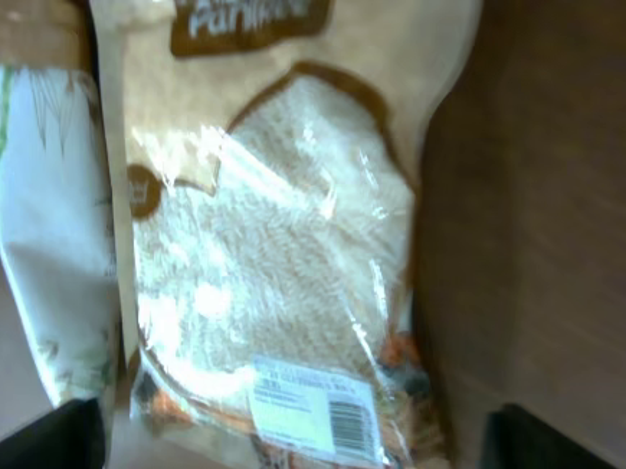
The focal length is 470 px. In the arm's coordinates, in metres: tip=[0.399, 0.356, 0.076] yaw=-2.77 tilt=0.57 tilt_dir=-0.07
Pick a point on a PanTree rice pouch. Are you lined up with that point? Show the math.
PanTree rice pouch: pixel (272, 95)
Where the gripper would land: (383, 338)
Offset right in the picture ~ -0.045 m
Offset up in the picture ~ 0.075 m
Picture right, in the arm's axes = (cos(yaw), sin(yaw)) = (cos(-2.77), sin(-2.77)) = (-0.932, -0.363)
Picture up, in the arm's axes = (-sin(yaw), cos(yaw)) = (0.363, -0.932)
Move = offset right * picture right + offset up * picture up = -0.045 * (-0.932, -0.363) + 0.075 * (0.363, -0.932) = (0.069, -0.054) m
New position = tip + move = (0.399, 0.356) + (0.069, -0.054) = (0.468, 0.302) m
Distance to move = sqrt(0.069**2 + (-0.054)**2) = 0.088 m
Lined up (within 0.02 m)? 0.088 >= 0.02, so no
